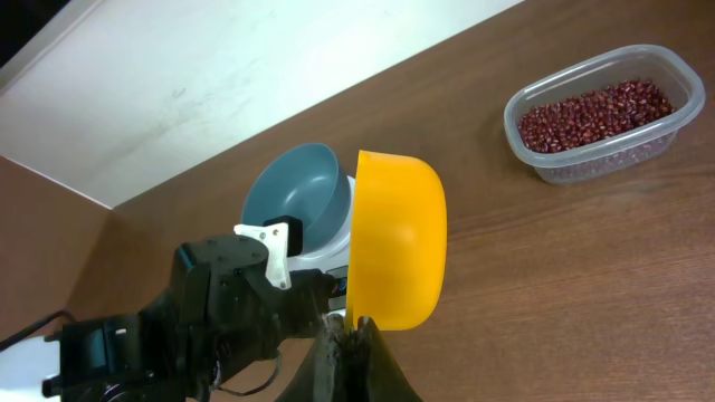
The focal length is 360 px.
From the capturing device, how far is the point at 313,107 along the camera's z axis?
31.02 inches

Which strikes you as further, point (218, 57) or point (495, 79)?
point (218, 57)

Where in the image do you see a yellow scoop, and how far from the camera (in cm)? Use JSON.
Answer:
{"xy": [398, 241], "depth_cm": 10.0}

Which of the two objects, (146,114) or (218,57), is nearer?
(218,57)

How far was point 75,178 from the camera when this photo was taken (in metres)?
0.98

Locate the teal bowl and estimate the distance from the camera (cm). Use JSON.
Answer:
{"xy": [297, 195], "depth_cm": 57.2}

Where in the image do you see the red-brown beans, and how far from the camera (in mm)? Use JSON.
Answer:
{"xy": [599, 117], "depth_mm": 380}

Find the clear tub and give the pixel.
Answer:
(516,127)

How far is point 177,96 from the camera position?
2.542 feet

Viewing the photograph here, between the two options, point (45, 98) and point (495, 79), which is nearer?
point (495, 79)

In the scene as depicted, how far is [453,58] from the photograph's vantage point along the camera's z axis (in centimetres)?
63.2

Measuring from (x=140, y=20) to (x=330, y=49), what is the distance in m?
0.34

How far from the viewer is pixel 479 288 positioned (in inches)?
15.60

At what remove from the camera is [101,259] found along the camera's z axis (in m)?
0.94

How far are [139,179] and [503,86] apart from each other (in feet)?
3.06

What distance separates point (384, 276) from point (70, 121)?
1.00m

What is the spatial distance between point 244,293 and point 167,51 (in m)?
0.61

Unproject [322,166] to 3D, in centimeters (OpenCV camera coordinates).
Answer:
(-4.8, -5.0, 54.5)

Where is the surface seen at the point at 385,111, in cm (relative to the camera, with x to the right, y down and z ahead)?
(5.7, -16.0, 65.0)

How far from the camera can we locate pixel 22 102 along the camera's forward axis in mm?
785

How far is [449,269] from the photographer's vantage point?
0.43m
